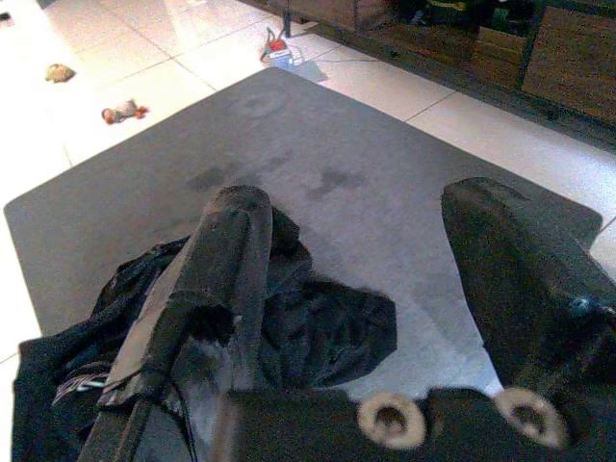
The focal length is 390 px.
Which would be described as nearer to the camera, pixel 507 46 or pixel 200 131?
pixel 200 131

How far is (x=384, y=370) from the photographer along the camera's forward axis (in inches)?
11.67

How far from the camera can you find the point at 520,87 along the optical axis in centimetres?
88.1

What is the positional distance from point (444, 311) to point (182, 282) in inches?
11.81

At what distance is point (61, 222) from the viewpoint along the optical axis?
1.611ft

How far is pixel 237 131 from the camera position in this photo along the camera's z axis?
54.5cm

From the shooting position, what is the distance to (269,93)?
1.990ft

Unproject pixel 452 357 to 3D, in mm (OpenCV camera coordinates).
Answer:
(114, 102, 300)

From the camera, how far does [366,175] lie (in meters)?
0.437

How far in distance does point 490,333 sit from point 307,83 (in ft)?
1.949

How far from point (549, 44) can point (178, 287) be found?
0.988 m

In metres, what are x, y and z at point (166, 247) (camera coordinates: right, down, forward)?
(-0.100, 0.016, 0.281)

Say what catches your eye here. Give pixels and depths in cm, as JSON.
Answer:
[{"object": "garment", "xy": [318, 318], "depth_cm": 30.4}]

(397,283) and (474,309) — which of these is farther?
(397,283)

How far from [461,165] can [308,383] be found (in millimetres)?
300

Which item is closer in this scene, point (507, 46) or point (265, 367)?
point (265, 367)

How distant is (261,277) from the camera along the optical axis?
7.8cm

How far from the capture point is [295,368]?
0.278 m
